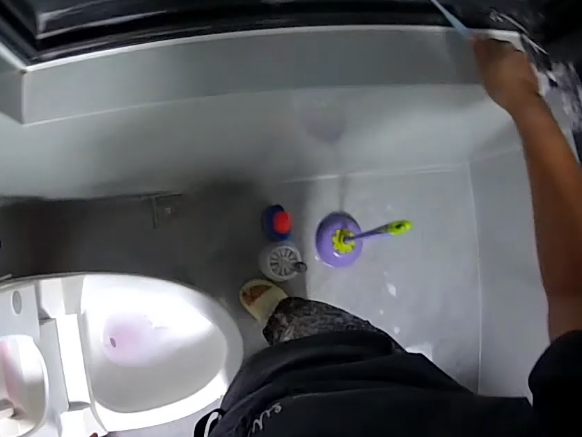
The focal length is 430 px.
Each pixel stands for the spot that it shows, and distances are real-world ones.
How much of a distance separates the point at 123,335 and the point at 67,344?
239mm

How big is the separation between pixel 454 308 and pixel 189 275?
93.6 cm

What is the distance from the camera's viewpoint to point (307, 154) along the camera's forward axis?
130.5cm

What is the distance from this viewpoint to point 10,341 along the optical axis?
758 mm

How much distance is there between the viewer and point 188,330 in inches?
44.99

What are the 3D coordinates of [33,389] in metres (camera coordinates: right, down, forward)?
(-0.559, 0.390, 0.775)

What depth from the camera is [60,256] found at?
1.21m

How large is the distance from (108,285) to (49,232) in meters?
0.31

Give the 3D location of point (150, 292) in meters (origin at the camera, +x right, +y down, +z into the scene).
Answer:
(-0.377, 0.204, 1.111)

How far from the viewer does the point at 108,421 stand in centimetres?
88.9

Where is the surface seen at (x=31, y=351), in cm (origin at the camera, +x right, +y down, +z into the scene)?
(-55.4, 29.6, 77.6)

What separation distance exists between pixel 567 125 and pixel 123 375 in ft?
3.67

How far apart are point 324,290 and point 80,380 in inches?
31.59

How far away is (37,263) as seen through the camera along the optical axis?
1158 millimetres

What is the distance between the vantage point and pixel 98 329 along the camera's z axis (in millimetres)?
1047

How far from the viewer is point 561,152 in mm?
354

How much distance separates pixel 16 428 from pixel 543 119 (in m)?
1.08

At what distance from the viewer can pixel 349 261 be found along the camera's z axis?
1.40 meters
